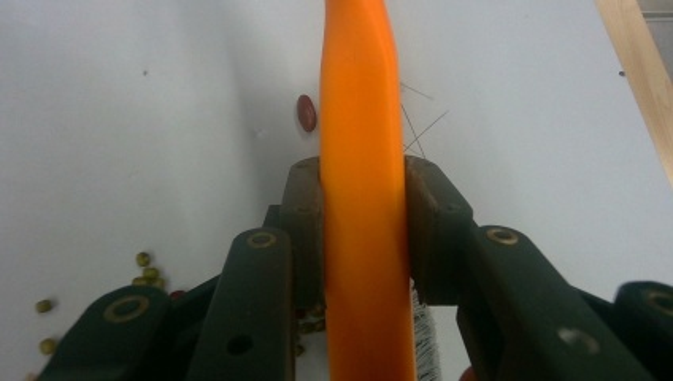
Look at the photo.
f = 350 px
Question: How far off is the spot at pixel 611,273 from whoever took this picture?
Answer: 18.9cm.

Question: What is the depth value of the spot at pixel 172,54?
Answer: 13.3cm.

Question: Compute the depth of the smooth orange plastic handle located at 361,199 in camera coordinates.
Answer: 8.3cm.

Question: Could you estimate how far the spot at pixel 269,181 is from the camera?
Answer: 13.5cm.

Question: The spot at pixel 113,129 — depth?
Answer: 12.1cm.

Question: Which one is deeper in the image, the spot at pixel 367,173 or the spot at pixel 200,129?
Answer: The spot at pixel 200,129.

Question: Tell me the distance between the camera and the spot at pixel 183,169.
Answer: 12.6cm.

Question: Estimate, in the real 3D scene, the distance from the smooth orange plastic handle located at 361,199 to the spot at pixel 113,129.
Answer: 9.5cm.

